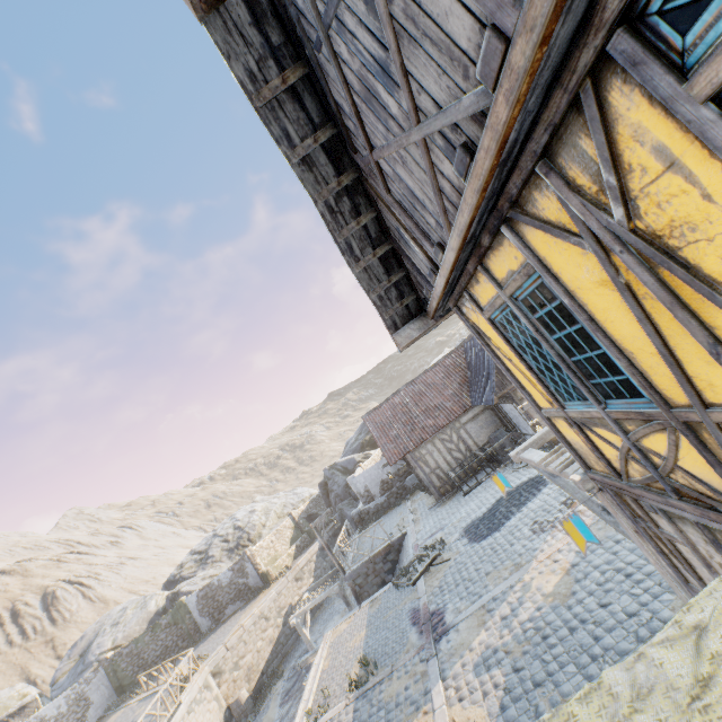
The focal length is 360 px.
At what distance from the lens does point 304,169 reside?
3893 millimetres

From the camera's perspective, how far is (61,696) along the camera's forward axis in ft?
85.2

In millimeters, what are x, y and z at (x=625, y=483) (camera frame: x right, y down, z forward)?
(2798, 1295, 3818)

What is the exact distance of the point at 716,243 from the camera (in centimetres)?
156

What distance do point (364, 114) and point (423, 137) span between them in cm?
94

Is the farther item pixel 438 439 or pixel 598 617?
pixel 438 439

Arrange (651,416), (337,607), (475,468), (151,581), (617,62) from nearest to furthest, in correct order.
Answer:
(617,62) → (651,416) → (475,468) → (337,607) → (151,581)

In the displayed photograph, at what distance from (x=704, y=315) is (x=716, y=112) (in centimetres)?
98

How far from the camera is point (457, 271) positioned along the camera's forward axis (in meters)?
3.73

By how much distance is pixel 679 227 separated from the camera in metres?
1.66

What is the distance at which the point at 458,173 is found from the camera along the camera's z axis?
2.35 m

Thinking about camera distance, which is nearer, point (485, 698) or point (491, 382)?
point (485, 698)

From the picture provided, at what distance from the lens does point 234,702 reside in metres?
19.3

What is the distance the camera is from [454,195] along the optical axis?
8.79ft

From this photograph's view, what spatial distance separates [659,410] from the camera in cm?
259

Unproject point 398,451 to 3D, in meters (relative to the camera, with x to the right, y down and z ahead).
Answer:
(2.03, 4.88, 19.41)

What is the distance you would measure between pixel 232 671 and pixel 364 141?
27.6 metres

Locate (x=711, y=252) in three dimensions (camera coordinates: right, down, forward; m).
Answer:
(1.56, -0.48, 1.61)

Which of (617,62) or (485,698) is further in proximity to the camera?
(485,698)

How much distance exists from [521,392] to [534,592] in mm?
6169

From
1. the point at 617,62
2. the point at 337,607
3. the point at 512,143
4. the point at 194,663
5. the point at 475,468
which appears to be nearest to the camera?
the point at 617,62

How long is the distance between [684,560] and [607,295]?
3577 mm

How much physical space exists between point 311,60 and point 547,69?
8.47 feet
